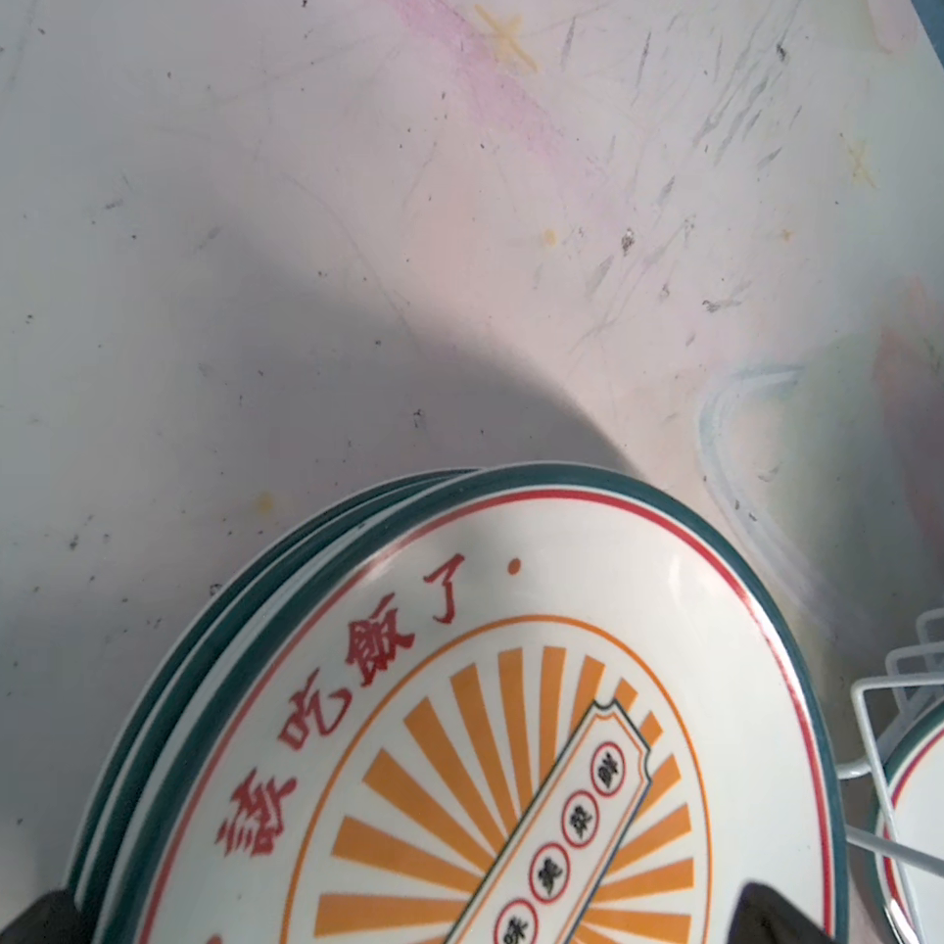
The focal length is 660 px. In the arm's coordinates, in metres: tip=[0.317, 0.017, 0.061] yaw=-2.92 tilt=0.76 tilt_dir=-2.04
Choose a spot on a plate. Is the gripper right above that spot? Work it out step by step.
Plate: pixel (442, 785)
Going straight down, the gripper lands at: (340, 876)
Error right in the image ≈ 0.024 m
Error up in the image ≈ 0.009 m
Image right, in the arm's axes = (cos(yaw), sin(yaw)) = (cos(-2.92), sin(-2.92)) = (-0.976, -0.220)
Image up, in the arm's axes = (-sin(yaw), cos(yaw)) = (0.220, -0.976)
Move = error right · image right + error up · image up = 0.024 · (-0.976, -0.220) + 0.009 · (0.220, -0.976) = (-0.021, -0.014) m
New position = tip + move = (0.317, 0.017) + (-0.021, -0.014) = (0.296, 0.003) m
Length of the move = √((-0.021)² + (-0.014)²) = 0.025 m
Lined up (within 0.02 m)? 0.025 ≥ 0.02, so no
